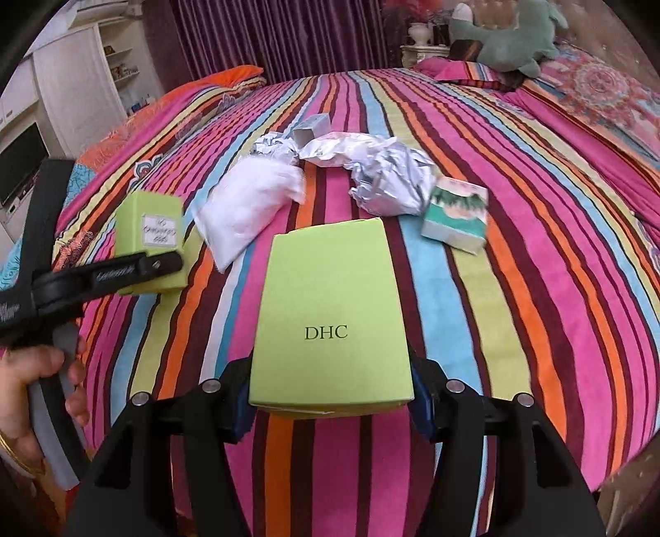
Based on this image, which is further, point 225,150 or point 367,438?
point 225,150

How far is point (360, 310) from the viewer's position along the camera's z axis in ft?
0.302

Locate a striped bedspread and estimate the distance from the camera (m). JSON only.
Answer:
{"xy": [515, 256], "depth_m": 0.175}

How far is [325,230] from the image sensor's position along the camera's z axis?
0.120 meters

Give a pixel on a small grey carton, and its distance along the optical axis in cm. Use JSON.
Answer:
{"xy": [312, 125], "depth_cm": 30.2}

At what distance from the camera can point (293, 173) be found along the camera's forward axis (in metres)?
0.235

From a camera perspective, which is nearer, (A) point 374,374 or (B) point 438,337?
(A) point 374,374

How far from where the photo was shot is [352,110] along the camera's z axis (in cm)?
46.8

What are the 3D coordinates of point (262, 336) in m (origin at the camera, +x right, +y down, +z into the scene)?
(-0.027, 0.024, 0.090)

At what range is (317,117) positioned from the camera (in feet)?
1.086

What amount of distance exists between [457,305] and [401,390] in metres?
0.109

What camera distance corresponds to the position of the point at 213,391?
7.0 centimetres

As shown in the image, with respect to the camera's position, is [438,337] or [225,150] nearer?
[438,337]

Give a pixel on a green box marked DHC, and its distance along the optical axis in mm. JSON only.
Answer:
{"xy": [330, 322], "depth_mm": 90}

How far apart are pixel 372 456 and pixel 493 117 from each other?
2.054 ft

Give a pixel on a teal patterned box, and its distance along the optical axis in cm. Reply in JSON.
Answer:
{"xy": [456, 215], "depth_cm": 18.3}

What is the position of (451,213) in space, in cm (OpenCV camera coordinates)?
(9.4, -4.7, 18.4)

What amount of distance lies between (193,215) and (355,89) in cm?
67.4

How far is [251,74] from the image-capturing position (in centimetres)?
104.6

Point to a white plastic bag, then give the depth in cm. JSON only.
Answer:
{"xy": [251, 203], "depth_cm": 22.1}

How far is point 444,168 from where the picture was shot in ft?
0.884

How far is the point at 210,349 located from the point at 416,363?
15.1 cm
